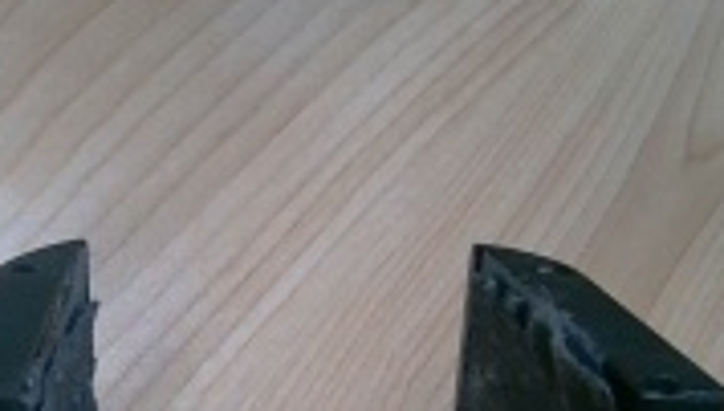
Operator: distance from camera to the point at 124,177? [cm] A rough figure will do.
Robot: Close to 16 centimeters.
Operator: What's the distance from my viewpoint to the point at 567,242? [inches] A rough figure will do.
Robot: Approximately 8 inches.
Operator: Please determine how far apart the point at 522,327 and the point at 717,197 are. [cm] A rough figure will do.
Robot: Looks like 16 centimeters.
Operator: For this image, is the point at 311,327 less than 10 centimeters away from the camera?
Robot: No.
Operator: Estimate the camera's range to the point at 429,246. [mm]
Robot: I'd say 185 millimeters.
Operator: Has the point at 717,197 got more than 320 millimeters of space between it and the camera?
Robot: No.
